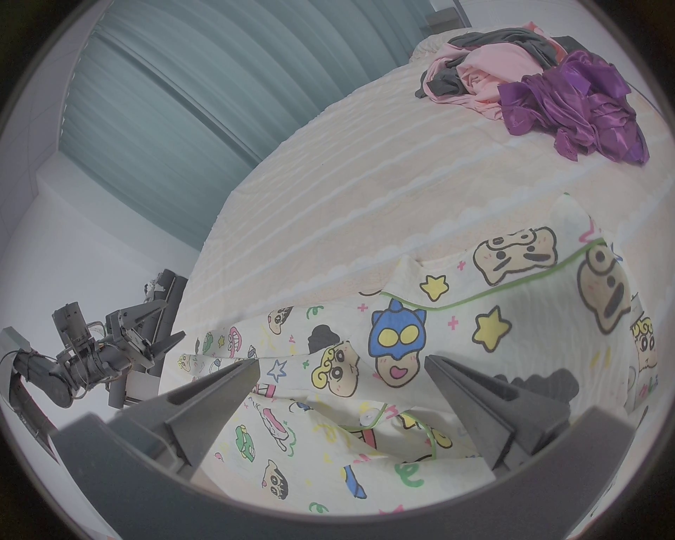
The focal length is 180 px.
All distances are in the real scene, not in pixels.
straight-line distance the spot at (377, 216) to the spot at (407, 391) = 176mm
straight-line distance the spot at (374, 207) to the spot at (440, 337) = 167mm
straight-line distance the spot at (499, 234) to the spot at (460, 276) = 59mm
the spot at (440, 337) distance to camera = 98mm
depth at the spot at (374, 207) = 214mm
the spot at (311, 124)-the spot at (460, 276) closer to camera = The spot at (460, 276)
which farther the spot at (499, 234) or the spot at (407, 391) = The spot at (499, 234)
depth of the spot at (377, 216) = 205mm
